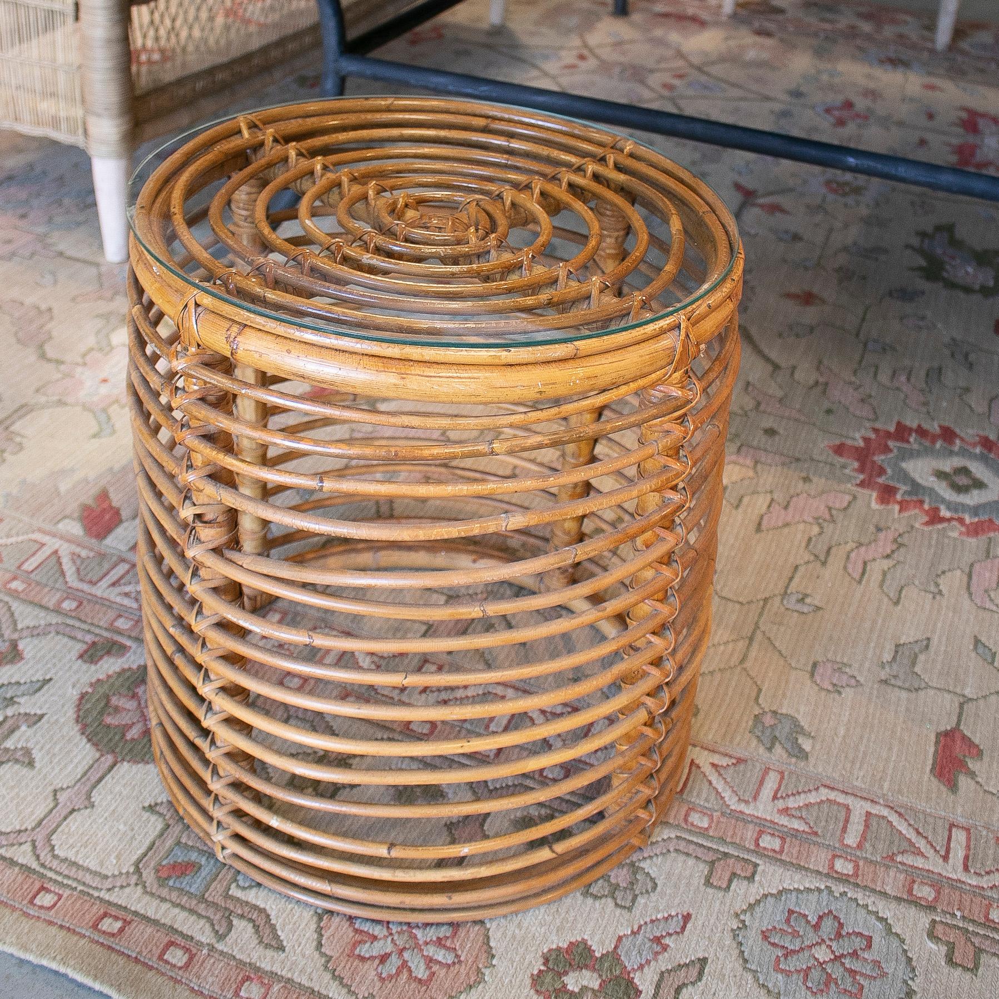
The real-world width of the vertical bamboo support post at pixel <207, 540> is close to 0.03 metres.
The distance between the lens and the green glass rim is 1.16 metres.
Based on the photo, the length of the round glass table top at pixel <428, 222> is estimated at 0.47 metres.
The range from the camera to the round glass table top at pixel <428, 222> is 1.37 metres.
